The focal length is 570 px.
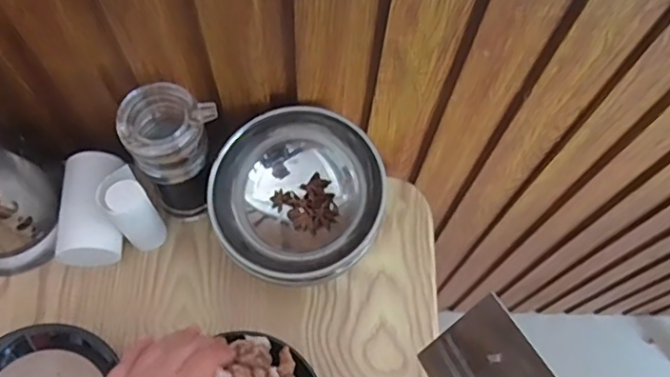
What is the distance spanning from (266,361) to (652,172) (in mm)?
471

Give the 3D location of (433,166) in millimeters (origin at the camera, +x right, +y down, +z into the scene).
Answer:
(102, -23, 597)

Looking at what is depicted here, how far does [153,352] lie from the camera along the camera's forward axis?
1.328 ft

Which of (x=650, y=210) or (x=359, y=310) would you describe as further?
(x=650, y=210)

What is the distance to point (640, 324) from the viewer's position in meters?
1.272

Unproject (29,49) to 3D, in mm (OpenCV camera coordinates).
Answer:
(-220, -100, 414)

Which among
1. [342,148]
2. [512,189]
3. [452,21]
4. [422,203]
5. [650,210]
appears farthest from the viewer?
[650,210]

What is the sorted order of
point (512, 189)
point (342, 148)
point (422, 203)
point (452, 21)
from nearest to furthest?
point (452, 21)
point (342, 148)
point (422, 203)
point (512, 189)

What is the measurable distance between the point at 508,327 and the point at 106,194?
31.7 centimetres

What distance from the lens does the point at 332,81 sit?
45.9 cm

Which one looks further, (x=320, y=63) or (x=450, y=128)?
(x=450, y=128)

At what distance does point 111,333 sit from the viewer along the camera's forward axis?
494 mm

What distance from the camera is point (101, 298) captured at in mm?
506

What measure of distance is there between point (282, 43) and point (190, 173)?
5.34 inches

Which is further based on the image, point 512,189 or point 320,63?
point 512,189

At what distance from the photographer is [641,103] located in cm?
48.0

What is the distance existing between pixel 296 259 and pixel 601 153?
0.327 metres

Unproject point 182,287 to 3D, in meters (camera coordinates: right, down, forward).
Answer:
(-0.138, 0.090, 0.518)

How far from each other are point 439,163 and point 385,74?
17.1 centimetres

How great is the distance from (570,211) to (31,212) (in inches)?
23.60

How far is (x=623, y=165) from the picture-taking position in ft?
1.980

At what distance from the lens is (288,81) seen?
46.8 centimetres

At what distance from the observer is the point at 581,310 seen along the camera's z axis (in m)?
1.277
